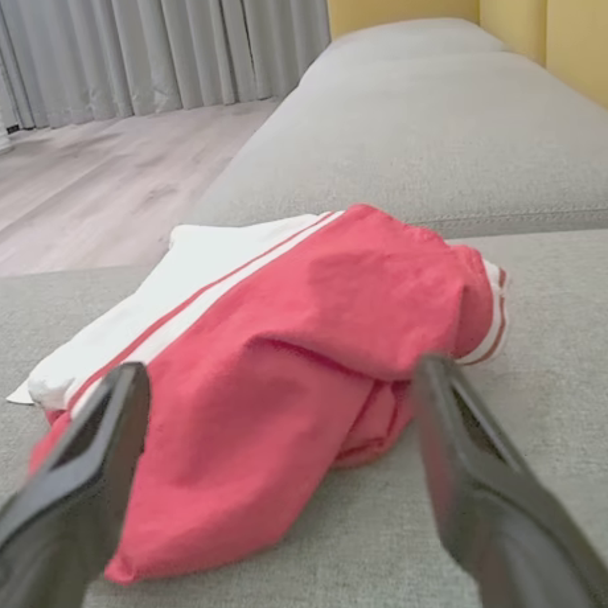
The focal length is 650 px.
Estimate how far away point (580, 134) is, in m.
0.747
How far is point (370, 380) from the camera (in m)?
0.242
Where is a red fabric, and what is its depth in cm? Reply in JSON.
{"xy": [279, 377], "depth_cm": 22.4}
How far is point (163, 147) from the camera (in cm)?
285.9
